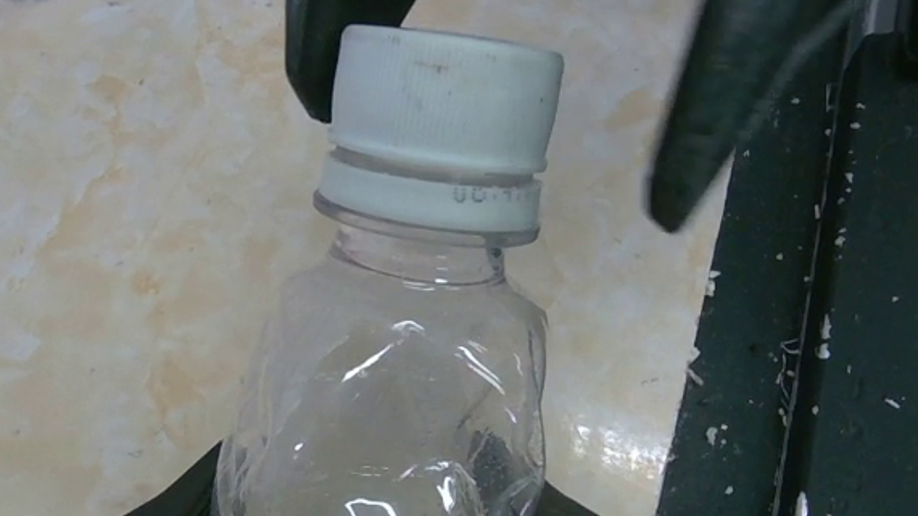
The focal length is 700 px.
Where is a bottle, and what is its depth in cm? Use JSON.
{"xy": [380, 470], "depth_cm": 9.1}
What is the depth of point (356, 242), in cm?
9.2
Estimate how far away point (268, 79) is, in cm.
31.9
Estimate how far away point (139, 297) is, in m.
0.281
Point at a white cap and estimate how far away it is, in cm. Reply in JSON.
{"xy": [446, 95], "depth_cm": 8.1}
